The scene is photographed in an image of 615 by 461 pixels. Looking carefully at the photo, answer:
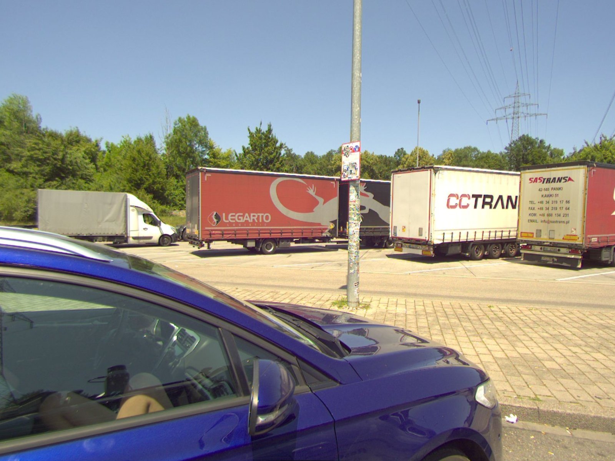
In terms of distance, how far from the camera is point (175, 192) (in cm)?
4025

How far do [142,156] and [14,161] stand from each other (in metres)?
12.0

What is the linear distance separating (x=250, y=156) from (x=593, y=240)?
3469 cm

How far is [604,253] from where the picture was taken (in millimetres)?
15556

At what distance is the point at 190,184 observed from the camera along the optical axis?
705 inches

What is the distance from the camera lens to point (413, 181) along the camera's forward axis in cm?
1657

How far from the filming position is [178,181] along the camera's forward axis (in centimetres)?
4044

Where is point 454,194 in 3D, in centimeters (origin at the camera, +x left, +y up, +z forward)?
(-641, 150, 1659)

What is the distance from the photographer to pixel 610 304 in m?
7.67

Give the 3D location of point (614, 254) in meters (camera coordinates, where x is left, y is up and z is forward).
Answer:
(-12.97, -0.96, 16.10)

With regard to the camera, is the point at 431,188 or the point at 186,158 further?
the point at 186,158

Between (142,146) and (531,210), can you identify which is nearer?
(531,210)

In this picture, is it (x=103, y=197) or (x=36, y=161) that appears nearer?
(x=103, y=197)

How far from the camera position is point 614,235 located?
15.8 m

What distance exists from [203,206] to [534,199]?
1430 centimetres

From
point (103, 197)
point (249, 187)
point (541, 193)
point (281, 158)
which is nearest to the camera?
point (541, 193)

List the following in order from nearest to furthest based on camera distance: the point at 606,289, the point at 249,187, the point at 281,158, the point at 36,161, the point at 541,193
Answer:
the point at 606,289, the point at 541,193, the point at 249,187, the point at 36,161, the point at 281,158

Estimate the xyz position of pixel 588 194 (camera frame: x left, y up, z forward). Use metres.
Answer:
(-10.66, 1.32, 14.46)

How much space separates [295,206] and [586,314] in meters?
14.8

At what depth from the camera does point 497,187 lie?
18.1 m

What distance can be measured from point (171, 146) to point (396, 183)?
1244 inches

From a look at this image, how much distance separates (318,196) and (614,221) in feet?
42.9

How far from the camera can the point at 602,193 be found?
15128mm
